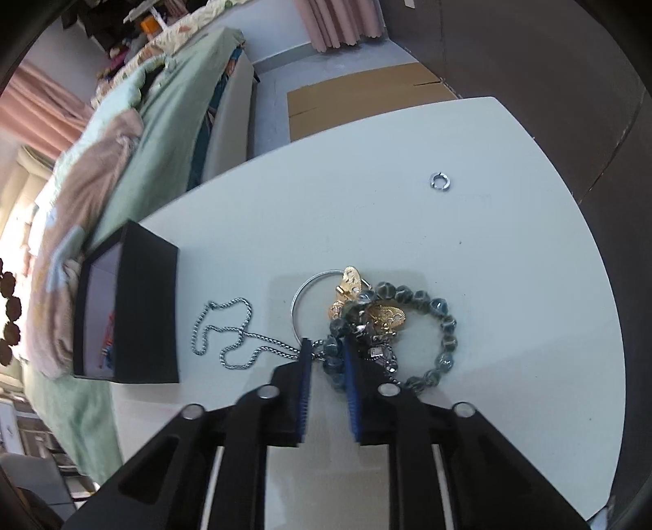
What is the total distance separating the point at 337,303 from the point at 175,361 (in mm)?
131

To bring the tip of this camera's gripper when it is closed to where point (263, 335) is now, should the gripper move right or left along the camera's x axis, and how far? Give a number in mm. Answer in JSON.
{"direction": "left", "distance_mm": 39}

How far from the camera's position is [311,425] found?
12.3 cm

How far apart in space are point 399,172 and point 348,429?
0.16 metres

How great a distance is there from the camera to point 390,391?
0.252 ft

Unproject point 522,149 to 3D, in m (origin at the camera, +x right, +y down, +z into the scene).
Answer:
(0.146, -0.096, 0.124)

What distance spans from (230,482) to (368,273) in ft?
0.39

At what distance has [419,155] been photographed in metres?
0.15

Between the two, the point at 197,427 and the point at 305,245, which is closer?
the point at 197,427

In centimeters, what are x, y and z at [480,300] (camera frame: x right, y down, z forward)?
(8.2, 1.1, 11.5)

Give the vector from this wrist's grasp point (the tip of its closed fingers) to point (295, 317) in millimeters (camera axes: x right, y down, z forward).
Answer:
(-19, -14, 15)

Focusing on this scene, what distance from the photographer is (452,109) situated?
15.1cm

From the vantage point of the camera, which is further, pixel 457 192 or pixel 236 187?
pixel 236 187

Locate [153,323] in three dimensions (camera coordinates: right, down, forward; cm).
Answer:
(-12.3, 3.2, 14.7)

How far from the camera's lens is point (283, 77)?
1.06m

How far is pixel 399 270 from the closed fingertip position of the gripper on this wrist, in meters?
0.06

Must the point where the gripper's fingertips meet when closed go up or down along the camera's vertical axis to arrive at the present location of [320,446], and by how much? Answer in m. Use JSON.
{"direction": "down", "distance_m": 0.057}

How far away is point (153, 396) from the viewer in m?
0.16

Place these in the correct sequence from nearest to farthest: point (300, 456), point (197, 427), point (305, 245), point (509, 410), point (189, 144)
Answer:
1. point (197, 427)
2. point (509, 410)
3. point (300, 456)
4. point (305, 245)
5. point (189, 144)

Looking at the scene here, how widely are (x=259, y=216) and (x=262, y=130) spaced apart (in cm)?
98.2

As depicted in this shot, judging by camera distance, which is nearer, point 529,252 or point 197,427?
point 197,427

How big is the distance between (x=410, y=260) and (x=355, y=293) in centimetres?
3.6

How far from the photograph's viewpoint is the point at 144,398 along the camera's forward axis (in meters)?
0.16

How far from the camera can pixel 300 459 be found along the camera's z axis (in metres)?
0.12

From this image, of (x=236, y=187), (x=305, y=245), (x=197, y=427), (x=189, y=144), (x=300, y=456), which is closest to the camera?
(x=197, y=427)

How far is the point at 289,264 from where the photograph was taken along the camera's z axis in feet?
0.51

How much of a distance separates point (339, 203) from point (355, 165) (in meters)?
0.03
